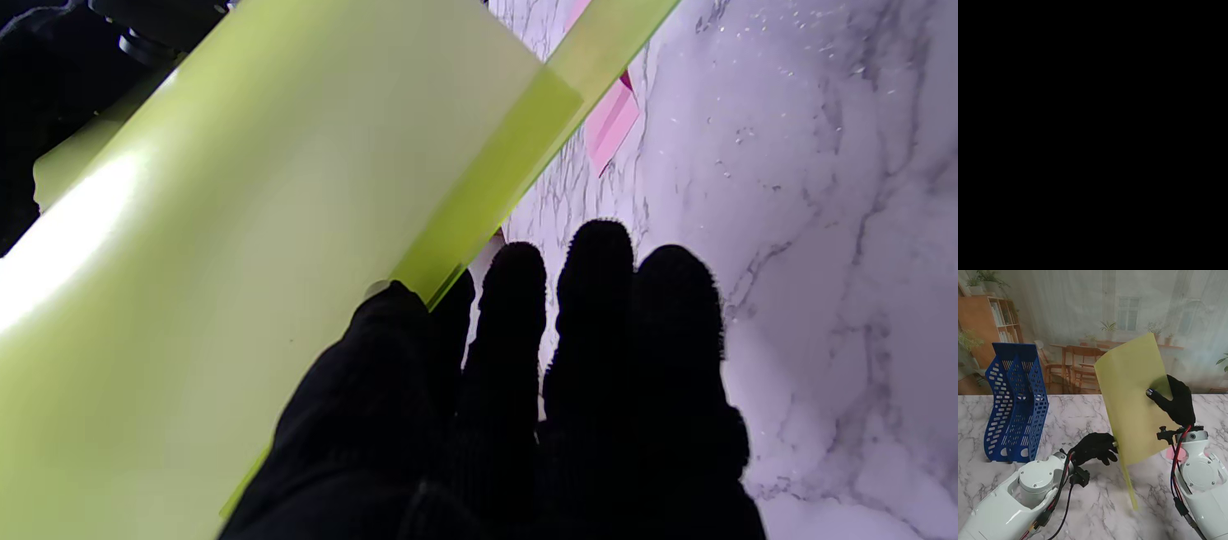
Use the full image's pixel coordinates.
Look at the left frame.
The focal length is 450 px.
Figure out the depth difference between the pink receipt at (x=613, y=116) and the closer spot at pixel (x=21, y=193)
Round it. How much farther the pink receipt at (x=613, y=116) is than the spot at pixel (x=21, y=193) from the camera: 18 centimetres.
Figure out the depth difference between the spot at pixel (x=710, y=234) and the closer spot at pixel (x=823, y=9)
Round it. How much farther the spot at pixel (x=710, y=234) is than the spot at pixel (x=823, y=9) from the camera: 7 centimetres.
Figure out the depth difference between the spot at pixel (x=714, y=265) and the closer spot at pixel (x=768, y=472)
Round it. How much farther the spot at pixel (x=714, y=265) is than the spot at pixel (x=768, y=472) from the camera: 3 centimetres.
Judge whether the spot at pixel (x=777, y=351) lies more than 10 centimetres away from the camera. True or false? True.
how far away is the spot at pixel (x=7, y=192) from the camera in this shot
Round it. The spot at pixel (x=7, y=192) is at a depth of 17 centimetres.
Kindly provide the distance between the spot at pixel (x=823, y=9) and the spot at pixel (x=710, y=234). Round it. The vector from the spot at pixel (x=823, y=9) to the spot at pixel (x=710, y=234) has a length of 11 centimetres.
